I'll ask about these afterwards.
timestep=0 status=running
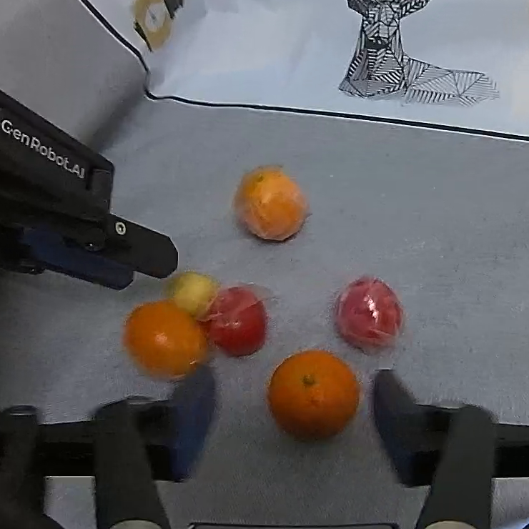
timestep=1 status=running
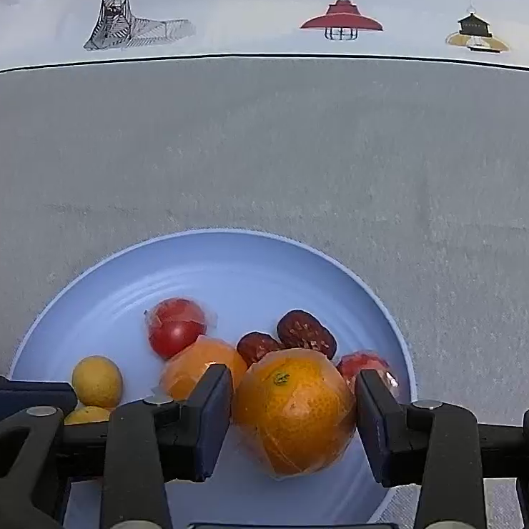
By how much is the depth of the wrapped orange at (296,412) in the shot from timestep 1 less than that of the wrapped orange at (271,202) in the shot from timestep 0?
16 centimetres
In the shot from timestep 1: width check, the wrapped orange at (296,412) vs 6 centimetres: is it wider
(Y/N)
N
